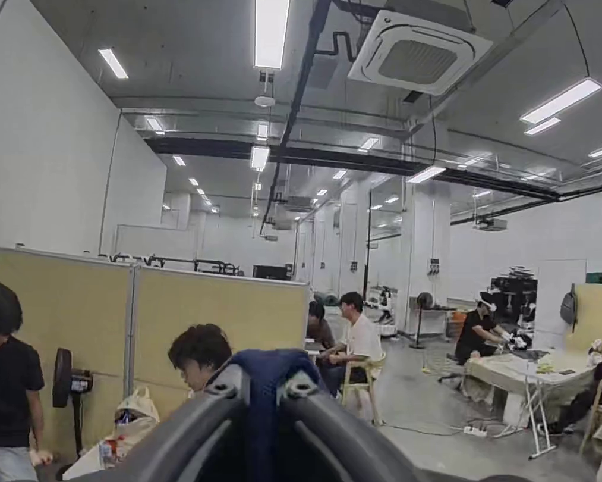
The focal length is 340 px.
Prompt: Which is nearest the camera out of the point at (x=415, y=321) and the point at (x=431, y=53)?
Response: That would be the point at (x=431, y=53).

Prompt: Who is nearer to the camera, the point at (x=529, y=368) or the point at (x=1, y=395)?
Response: Looks like the point at (x=1, y=395).

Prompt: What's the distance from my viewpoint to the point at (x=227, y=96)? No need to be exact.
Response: Its depth is about 678 cm.

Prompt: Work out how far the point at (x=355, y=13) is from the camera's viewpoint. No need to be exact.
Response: The point at (x=355, y=13) sits about 230 cm away.

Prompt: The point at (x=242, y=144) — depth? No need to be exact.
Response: Somewhere near 639 cm.

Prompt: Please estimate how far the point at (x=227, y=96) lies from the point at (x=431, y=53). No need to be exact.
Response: roughly 530 cm

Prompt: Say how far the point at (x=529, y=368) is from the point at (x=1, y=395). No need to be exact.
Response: 373 cm

